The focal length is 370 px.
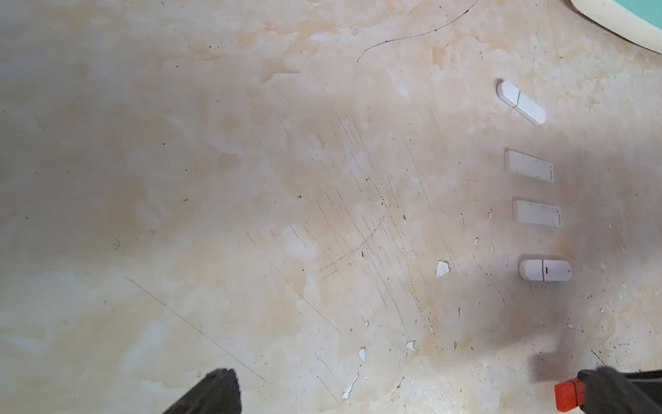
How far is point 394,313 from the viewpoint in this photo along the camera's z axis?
0.825ft

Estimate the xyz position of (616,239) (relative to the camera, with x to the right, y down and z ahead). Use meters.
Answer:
(0.301, 0.033, 0.341)

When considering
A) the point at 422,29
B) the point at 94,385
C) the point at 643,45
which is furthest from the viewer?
the point at 643,45

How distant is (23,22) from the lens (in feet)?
0.695

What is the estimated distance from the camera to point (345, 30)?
271 mm

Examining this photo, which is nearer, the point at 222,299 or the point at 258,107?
the point at 222,299

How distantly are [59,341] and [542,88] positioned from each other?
398mm

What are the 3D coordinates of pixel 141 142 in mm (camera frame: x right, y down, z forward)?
(-97, -33, 220)

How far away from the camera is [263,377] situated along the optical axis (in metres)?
0.222

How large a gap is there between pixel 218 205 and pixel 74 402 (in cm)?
10.1

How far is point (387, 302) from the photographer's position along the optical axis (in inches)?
9.87

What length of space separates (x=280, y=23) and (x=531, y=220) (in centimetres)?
24.6

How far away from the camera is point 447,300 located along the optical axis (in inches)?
10.48

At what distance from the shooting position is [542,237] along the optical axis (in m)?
0.307

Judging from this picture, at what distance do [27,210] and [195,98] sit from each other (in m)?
0.089

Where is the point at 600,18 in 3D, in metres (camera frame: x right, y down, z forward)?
(0.313, -0.206, 0.365)

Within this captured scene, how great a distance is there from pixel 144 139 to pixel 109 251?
2.20 inches

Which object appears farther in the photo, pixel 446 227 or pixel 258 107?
pixel 446 227

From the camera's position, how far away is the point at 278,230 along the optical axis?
0.236 m

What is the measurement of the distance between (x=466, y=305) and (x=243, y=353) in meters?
0.157

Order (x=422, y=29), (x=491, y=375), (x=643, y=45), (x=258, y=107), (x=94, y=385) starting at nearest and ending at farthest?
(x=94, y=385) < (x=258, y=107) < (x=491, y=375) < (x=422, y=29) < (x=643, y=45)

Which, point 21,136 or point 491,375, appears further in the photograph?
point 491,375

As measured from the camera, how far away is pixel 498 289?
0.928 feet
